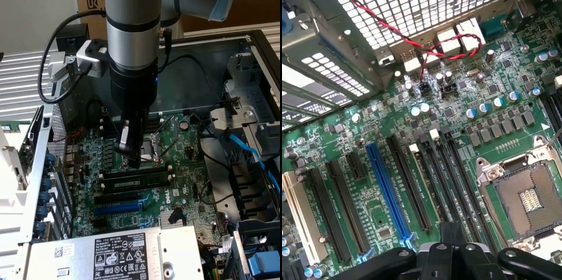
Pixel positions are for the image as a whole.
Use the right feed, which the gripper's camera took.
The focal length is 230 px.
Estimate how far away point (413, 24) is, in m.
0.169
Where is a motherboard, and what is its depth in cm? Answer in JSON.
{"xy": [492, 117], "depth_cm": 21.1}
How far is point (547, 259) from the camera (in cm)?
18.9
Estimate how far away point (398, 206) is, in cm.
21.0
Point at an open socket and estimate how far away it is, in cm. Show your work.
Pixel: (530, 201)
Endpoints: (519, 169), (544, 231)
Size in pixels = sqrt((544 - 519)^2 + (231 - 169)^2) = 67 px
Real size ≈ 5.9 cm
Distance = focal length * real size / size in pixels = 230 * 5.9 / 67 = 20.3 cm
